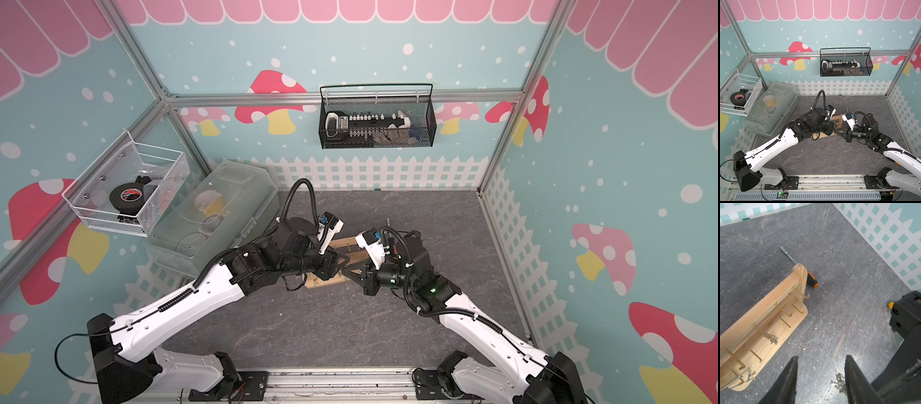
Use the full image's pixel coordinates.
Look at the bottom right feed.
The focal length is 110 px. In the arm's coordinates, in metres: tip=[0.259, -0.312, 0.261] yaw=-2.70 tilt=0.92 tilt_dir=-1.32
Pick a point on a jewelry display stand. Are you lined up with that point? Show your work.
Jewelry display stand: at (756, 323)
Where the gripper would land if lowered straight down: (800, 358)
Error right in the image ≈ -0.078 m
Error up in the image ≈ 0.046 m
Image right, in the arm's axes = (cos(yaw), sin(yaw)) = (cos(-2.70), sin(-2.70)) = (-0.904, -0.427)
Image up, in the arm's axes = (-sin(yaw), cos(yaw)) = (0.427, -0.904)
Move = error right × image right + error up × image up = -0.078 × (-0.904, -0.427) + 0.046 × (0.427, -0.904) = (0.090, -0.008) m
Goal = tip + move = (0.259, -0.312) + (0.090, -0.008) = (0.349, -0.320) m
Distance to move = √(0.090² + (-0.008)²) = 0.090 m
Lined up (within 0.02 m)? 0.090 ≥ 0.02, so no
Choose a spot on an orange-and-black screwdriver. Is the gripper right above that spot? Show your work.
Orange-and-black screwdriver: at (812, 281)
Where the gripper would land if lowered straight down: (800, 358)
Error right in the image ≈ 0.024 m
Error up in the image ≈ 0.219 m
Image right, in the arm's axes = (cos(yaw), sin(yaw)) = (cos(-2.70), sin(-2.70)) = (-0.904, -0.427)
Image up, in the arm's axes = (-sin(yaw), cos(yaw)) = (0.427, -0.904)
Move = error right × image right + error up × image up = 0.024 × (-0.904, -0.427) + 0.219 × (0.427, -0.904) = (0.072, -0.208) m
Goal = tip + move = (0.259, -0.312) + (0.072, -0.208) = (0.331, -0.520) m
Distance to move = √(0.072² + (-0.208)²) = 0.220 m
Lined up (within 0.02 m)? 0.220 ≥ 0.02, so no
